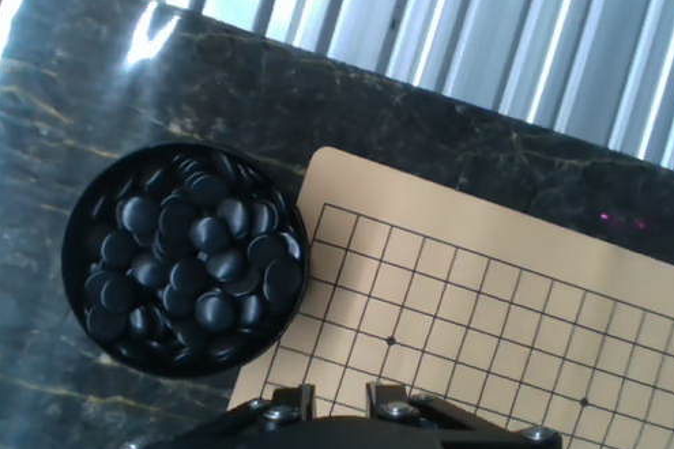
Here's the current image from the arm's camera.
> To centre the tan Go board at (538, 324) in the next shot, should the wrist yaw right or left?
Right
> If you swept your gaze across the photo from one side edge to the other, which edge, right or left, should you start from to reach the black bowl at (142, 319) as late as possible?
Right
